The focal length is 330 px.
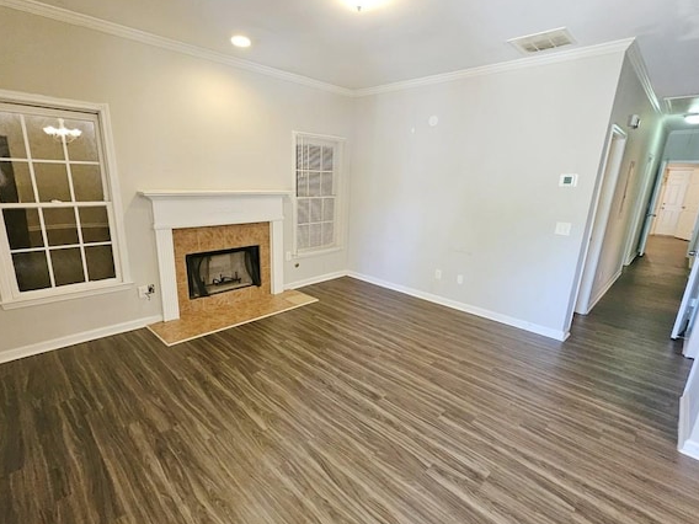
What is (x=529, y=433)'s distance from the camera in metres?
2.28

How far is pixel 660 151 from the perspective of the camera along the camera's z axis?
23.3ft

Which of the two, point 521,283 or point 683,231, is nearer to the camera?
point 521,283

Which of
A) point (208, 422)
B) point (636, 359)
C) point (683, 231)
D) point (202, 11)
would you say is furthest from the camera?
point (683, 231)

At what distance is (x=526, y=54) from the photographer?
3285 millimetres

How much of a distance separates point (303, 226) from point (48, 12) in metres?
3.24

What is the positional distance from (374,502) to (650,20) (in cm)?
377

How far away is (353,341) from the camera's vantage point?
3.40 meters

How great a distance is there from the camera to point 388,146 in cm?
479

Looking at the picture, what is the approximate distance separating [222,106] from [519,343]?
4.11m

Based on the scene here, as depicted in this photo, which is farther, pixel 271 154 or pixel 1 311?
pixel 271 154

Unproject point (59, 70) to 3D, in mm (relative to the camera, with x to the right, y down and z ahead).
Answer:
(-2373, -1565, 2647)

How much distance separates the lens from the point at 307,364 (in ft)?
9.65

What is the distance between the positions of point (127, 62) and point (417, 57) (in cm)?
279

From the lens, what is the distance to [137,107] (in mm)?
3079

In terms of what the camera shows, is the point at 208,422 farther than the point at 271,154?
No

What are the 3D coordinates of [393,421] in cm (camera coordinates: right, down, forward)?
(30, 110, 232)

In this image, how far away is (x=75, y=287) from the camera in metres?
3.03

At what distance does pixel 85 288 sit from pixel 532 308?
460 cm

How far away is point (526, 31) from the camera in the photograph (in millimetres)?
2793

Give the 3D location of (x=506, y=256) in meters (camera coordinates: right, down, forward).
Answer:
(1.80, -0.06, 3.89)

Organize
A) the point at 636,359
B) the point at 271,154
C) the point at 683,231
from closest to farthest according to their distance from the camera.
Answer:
the point at 636,359
the point at 271,154
the point at 683,231

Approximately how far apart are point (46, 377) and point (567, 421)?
3.96 metres
